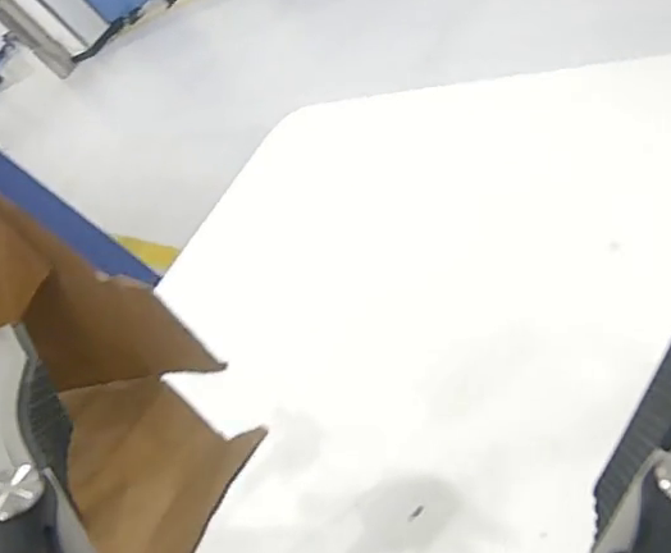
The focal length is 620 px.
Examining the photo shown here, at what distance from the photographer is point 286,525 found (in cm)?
40.9

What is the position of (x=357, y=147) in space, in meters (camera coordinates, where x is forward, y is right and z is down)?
(0.666, 0.032, -0.137)

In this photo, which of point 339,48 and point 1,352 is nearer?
point 1,352

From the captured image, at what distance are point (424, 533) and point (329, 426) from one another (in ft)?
0.372

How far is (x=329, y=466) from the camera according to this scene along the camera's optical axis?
419mm

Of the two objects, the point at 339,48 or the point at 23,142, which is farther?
the point at 23,142

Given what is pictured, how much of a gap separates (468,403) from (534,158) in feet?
0.711

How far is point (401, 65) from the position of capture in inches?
88.21

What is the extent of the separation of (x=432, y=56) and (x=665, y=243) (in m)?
1.925

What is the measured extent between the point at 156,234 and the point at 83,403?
2.530m

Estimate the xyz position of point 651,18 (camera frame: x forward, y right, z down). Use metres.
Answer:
(1.594, 0.822, -0.662)

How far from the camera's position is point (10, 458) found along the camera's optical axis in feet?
0.292

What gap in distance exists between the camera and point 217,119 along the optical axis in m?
3.049

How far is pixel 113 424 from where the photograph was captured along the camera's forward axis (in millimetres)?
187

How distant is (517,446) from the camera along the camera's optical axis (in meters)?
0.351

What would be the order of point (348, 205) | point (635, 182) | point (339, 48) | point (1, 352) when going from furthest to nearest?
point (339, 48) > point (348, 205) > point (635, 182) > point (1, 352)

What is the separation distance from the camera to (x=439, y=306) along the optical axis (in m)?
0.454

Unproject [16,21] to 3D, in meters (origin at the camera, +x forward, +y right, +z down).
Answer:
(5.067, -2.636, -2.149)

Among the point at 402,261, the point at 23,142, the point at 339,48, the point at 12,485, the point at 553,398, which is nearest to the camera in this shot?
the point at 12,485

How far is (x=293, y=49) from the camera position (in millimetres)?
3026

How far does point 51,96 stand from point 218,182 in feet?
12.203

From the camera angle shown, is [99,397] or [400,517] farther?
[400,517]

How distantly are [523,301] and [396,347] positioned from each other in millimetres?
95
